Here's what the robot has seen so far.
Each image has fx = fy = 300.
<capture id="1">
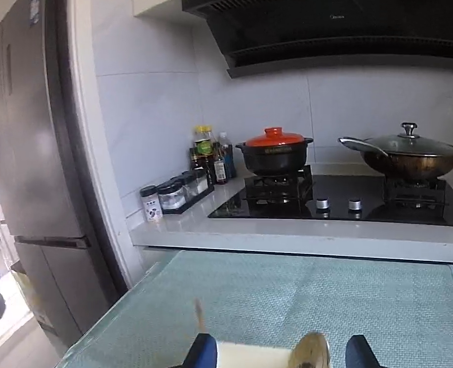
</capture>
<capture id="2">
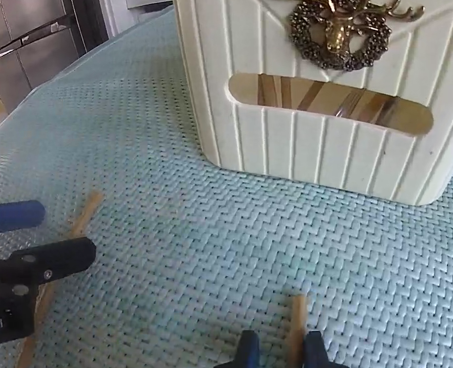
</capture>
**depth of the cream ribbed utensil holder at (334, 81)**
11.9 cm

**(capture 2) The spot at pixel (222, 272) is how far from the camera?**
14.0 cm

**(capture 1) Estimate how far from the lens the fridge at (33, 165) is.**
102.1 cm

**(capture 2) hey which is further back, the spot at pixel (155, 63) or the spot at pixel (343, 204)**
the spot at pixel (155, 63)

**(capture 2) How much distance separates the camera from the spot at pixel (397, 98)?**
11.3 cm

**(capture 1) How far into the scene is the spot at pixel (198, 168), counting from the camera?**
117.5 cm

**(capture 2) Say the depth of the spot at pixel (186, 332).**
12.1 cm

